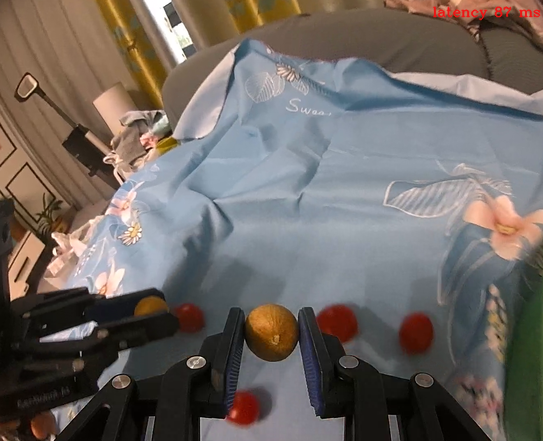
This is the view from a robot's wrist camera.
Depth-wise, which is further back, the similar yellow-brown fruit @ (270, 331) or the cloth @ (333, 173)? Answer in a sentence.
The cloth is further.

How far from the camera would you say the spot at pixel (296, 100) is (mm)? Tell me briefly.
Around 462 millimetres.

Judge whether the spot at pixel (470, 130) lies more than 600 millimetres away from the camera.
no

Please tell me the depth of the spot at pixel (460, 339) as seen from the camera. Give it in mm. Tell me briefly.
Roughly 127 millimetres.

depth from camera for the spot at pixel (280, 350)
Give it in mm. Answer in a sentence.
That's 101 millimetres.

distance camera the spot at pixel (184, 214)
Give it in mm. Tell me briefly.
306 millimetres from the camera.

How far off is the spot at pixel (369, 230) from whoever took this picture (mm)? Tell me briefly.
Roughly 221 millimetres from the viewpoint.

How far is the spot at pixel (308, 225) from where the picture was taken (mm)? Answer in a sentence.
The spot at pixel (308, 225) sits about 254 millimetres away.

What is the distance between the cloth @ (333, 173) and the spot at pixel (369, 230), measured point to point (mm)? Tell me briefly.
~92 millimetres

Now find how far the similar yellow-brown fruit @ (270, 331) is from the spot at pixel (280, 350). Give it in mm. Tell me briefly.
approx 10 millimetres

